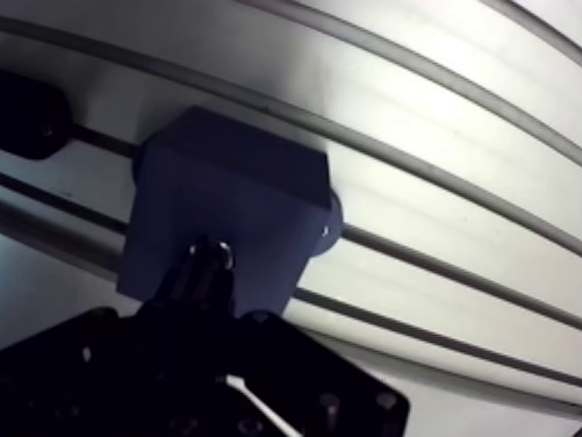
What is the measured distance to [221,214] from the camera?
0.17 meters

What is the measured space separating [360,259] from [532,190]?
0.11 meters

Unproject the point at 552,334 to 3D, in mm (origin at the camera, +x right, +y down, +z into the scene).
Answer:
(191, 83, 276)

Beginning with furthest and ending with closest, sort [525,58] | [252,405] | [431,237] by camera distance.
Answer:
1. [431,237]
2. [525,58]
3. [252,405]

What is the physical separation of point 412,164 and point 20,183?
24.3cm

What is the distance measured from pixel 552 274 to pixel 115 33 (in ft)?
0.98

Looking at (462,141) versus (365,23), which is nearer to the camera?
(365,23)

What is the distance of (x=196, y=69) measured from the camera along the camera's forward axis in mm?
214

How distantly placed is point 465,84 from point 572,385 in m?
0.27

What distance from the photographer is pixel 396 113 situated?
21.9 cm

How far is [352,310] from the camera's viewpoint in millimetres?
281

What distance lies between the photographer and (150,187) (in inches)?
6.58

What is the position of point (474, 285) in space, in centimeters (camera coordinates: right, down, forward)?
(11.7, 4.2, 26.5)

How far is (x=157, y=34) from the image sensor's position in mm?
206

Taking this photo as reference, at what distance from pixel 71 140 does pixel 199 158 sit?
0.386ft

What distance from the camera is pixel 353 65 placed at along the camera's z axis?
0.21 meters

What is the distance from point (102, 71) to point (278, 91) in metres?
0.10

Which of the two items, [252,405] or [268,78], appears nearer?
[252,405]

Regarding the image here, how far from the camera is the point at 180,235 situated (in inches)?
6.92

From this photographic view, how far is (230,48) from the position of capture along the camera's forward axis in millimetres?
209

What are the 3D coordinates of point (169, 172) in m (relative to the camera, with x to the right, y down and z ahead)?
(-0.046, -0.018, 0.164)

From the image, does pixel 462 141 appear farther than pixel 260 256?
Yes

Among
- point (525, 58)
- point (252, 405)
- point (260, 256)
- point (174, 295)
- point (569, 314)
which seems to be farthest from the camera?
point (569, 314)
